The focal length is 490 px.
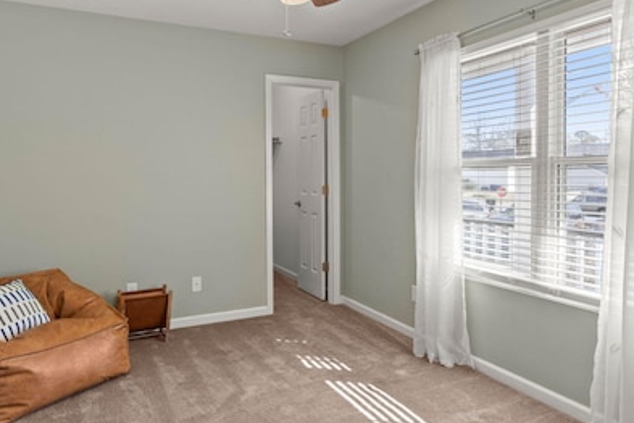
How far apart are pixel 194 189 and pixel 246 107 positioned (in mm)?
873

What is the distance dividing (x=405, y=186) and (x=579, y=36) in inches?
68.3

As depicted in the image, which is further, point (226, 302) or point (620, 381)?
point (226, 302)

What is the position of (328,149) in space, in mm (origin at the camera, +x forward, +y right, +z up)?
(4908, 115, 628)

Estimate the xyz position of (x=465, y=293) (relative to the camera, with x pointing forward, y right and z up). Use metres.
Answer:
(3.35, 1.01, -0.55)

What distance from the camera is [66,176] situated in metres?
3.86

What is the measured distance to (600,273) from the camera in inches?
98.3

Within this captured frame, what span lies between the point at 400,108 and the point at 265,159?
1336mm

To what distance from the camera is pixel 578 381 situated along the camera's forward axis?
8.65ft

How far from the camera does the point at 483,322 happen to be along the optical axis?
127 inches

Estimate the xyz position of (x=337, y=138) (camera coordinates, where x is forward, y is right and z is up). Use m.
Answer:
(4.84, 0.21, 0.73)

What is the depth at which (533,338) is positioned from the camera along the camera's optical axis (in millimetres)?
2883

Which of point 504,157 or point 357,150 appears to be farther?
point 357,150

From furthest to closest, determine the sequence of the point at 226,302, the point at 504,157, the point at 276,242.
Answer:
the point at 276,242 → the point at 226,302 → the point at 504,157

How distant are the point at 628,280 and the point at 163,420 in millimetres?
2401

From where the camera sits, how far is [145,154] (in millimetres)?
4104

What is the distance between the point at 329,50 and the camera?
15.7 feet

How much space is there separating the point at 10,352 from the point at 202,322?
1.85 metres

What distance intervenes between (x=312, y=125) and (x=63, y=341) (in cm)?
318

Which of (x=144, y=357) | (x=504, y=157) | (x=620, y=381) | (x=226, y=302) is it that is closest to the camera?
(x=620, y=381)

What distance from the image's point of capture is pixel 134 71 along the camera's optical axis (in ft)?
13.2

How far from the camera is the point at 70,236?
389cm

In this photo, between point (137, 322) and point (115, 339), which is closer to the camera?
point (115, 339)
